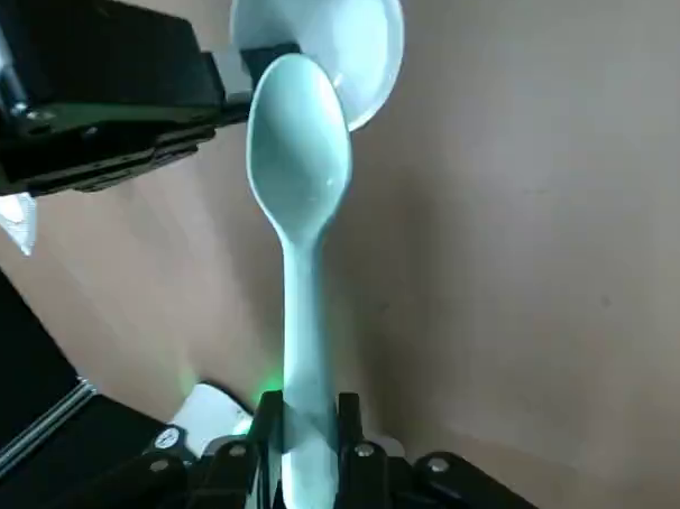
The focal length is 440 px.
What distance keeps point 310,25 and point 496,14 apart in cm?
11.7

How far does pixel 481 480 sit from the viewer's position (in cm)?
9.6

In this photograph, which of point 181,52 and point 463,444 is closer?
point 181,52

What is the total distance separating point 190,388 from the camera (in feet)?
2.713

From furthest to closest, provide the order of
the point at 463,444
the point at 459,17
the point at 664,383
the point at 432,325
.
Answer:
the point at 463,444, the point at 432,325, the point at 664,383, the point at 459,17

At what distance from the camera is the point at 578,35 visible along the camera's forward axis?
0.836ft

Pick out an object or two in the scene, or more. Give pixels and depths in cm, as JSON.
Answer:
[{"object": "pale small spoon", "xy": [299, 215], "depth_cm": 16.1}, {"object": "crucible", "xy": [364, 46], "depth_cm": 23.7}]

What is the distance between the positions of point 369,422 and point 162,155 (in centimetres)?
48.0

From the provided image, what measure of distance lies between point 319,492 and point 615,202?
0.902 ft

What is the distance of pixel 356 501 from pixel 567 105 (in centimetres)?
27.9

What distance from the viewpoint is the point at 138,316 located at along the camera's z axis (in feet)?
2.498

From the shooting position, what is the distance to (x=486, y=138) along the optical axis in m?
0.312

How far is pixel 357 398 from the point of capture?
0.138 metres

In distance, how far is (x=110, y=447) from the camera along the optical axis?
953 mm

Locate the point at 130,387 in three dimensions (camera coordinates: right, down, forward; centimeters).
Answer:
(-48.9, 31.1, 100.2)

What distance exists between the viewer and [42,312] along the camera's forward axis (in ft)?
3.327

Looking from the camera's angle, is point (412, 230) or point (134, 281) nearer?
point (412, 230)

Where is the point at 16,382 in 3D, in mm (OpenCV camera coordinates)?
(-744, 296, 981)
